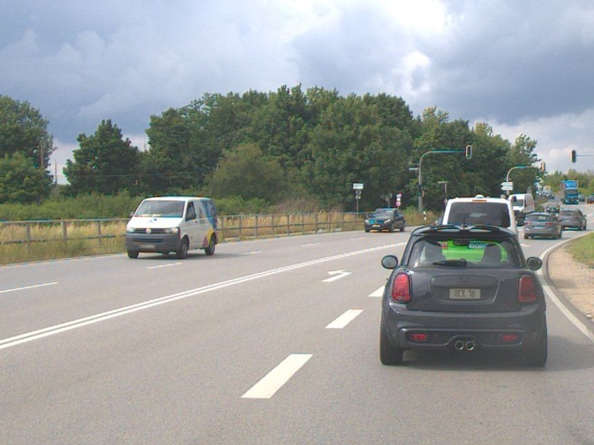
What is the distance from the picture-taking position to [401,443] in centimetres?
726

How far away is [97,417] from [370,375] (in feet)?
9.88

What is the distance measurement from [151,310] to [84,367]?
22.5 ft

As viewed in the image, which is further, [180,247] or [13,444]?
[180,247]

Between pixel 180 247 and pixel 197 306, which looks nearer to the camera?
pixel 197 306

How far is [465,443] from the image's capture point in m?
7.25

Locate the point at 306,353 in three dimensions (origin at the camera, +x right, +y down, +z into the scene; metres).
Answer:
(0.11, 1.40, 12.22)

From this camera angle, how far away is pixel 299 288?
22828 mm

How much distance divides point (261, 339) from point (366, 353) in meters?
1.96

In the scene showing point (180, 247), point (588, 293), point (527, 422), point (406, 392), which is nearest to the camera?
point (527, 422)

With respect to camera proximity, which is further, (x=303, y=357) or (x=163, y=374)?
(x=303, y=357)

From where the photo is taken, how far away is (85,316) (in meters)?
16.9

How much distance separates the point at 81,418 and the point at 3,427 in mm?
555

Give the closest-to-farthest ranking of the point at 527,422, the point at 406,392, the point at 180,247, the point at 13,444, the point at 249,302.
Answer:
the point at 13,444
the point at 527,422
the point at 406,392
the point at 249,302
the point at 180,247

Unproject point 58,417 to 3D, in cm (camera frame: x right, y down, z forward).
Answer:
(-179, 140, 848)

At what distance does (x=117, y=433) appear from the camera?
25.4ft

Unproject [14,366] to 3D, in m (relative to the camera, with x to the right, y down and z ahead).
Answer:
(-2.81, 1.38, 11.31)

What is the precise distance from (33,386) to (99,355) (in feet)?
7.40

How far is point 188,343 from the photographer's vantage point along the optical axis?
13.3 meters

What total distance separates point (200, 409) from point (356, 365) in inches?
114

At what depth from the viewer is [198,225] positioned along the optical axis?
37.1 meters

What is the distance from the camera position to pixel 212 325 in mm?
15390

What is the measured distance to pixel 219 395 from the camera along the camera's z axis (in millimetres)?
9381
